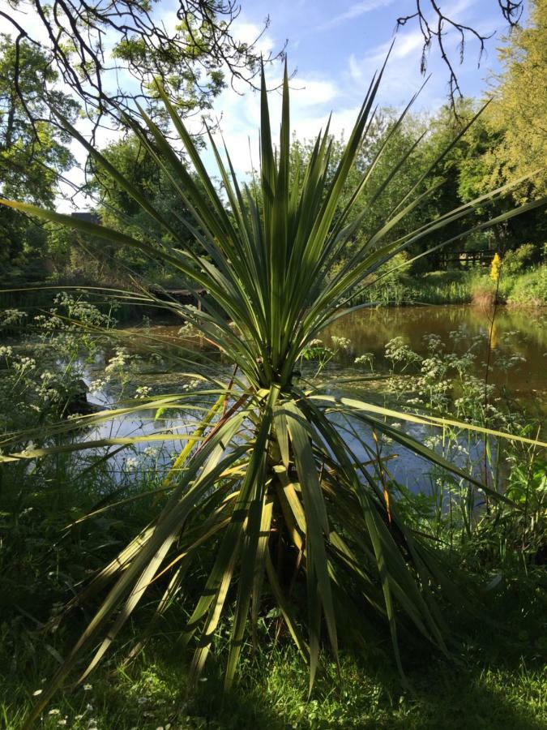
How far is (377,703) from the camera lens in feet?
5.14

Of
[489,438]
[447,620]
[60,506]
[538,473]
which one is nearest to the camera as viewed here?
[447,620]

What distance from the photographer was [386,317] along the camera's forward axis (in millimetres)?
17391

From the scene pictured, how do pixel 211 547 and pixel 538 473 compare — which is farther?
pixel 538 473

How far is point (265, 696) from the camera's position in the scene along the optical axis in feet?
5.10

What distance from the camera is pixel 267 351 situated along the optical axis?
5.81 ft

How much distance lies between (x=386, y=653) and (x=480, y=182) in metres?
27.1

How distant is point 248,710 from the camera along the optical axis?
1486mm

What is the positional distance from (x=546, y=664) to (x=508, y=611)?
28cm

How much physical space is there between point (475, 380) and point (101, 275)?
1547 cm

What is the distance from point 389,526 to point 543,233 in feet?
92.2

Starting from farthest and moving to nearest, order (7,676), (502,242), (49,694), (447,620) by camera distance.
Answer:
(502,242), (447,620), (7,676), (49,694)

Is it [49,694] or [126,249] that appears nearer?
[49,694]

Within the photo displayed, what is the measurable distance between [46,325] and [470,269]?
24898 millimetres

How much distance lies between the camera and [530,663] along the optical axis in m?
1.79

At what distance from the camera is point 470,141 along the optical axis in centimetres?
2705

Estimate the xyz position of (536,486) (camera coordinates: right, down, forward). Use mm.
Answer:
(1412, 650, 2809)

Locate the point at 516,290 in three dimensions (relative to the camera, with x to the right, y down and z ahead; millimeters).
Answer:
(9137, -2787, 19688)

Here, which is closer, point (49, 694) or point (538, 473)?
point (49, 694)

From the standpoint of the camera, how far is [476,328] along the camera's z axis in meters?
13.5

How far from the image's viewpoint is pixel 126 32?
3.99 m

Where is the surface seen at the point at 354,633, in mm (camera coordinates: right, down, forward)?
(260, 859, 1680)

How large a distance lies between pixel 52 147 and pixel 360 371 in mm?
5566
